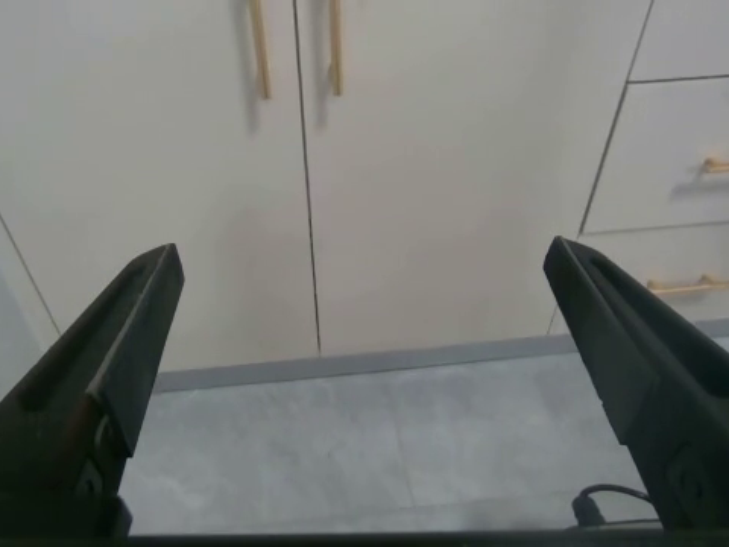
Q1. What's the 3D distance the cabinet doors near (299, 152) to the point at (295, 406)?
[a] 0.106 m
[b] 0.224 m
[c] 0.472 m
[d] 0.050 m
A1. c

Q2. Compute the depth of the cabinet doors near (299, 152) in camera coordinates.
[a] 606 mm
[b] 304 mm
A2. a

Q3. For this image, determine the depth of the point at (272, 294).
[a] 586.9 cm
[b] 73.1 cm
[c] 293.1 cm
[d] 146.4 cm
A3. b

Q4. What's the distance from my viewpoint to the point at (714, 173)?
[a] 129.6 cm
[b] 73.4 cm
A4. b

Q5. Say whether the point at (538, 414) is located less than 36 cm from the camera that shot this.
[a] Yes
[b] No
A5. b

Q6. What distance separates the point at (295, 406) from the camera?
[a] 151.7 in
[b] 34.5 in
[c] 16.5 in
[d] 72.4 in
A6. b

